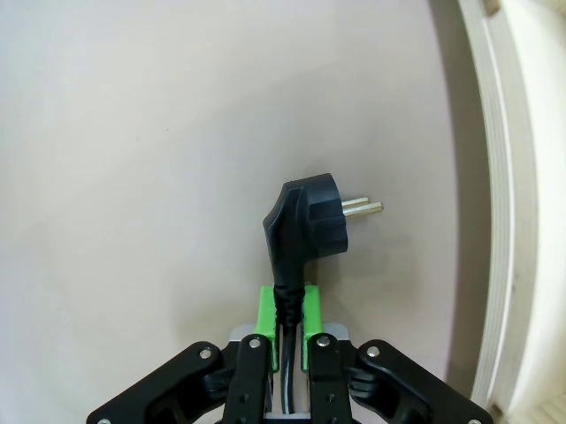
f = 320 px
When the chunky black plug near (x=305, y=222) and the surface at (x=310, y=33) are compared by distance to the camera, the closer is the chunky black plug near (x=305, y=222).
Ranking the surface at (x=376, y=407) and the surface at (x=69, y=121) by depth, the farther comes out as the surface at (x=69, y=121).
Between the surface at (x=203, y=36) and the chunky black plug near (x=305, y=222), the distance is 120 mm.
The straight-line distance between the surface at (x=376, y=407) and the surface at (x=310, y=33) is 176 mm.
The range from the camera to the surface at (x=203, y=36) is 154 mm.
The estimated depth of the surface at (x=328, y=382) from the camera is 82 mm.
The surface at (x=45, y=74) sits 157 mm from the camera.
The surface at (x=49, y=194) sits 162 mm from the camera.
